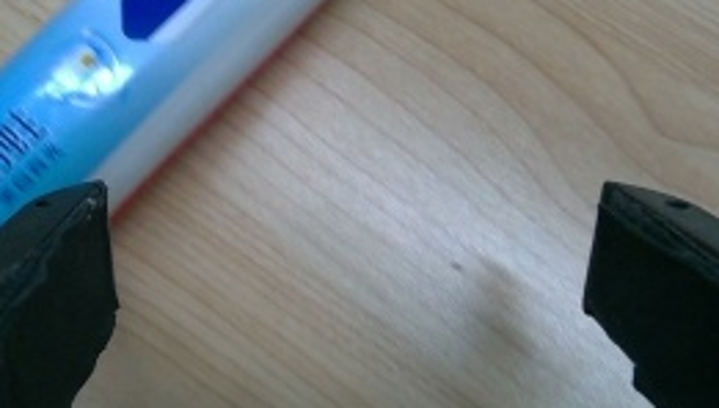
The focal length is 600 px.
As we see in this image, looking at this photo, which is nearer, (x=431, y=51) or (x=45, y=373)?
(x=45, y=373)

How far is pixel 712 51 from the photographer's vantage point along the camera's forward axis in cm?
15.1

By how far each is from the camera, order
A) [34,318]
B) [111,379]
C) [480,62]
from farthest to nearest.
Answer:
[480,62] → [111,379] → [34,318]

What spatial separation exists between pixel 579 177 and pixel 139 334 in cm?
10.6

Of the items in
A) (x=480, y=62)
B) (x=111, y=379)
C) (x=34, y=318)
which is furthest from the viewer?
(x=480, y=62)

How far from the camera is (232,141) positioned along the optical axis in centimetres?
14.2

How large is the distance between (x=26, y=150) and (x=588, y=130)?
0.122 m

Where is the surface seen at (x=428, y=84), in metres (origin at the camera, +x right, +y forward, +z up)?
(0.016, 0.147, 0.029)

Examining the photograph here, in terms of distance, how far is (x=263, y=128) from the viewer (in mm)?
143

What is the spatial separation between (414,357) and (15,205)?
0.283 ft

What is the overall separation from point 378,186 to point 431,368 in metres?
0.041

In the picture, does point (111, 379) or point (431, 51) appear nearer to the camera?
point (111, 379)

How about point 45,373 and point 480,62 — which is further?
point 480,62

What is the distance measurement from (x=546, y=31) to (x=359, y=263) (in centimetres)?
7.4

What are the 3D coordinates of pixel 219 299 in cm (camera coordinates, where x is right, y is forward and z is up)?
(-3.2, 13.3, -2.1)

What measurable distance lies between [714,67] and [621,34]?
22 mm

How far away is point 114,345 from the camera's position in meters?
0.130

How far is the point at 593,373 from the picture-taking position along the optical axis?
0.132 m

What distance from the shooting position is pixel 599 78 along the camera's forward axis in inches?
5.84

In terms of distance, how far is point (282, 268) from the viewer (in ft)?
0.443

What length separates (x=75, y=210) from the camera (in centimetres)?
7.9

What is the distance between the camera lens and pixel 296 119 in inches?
5.66

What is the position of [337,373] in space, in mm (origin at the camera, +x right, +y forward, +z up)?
(-5, 130, -36)
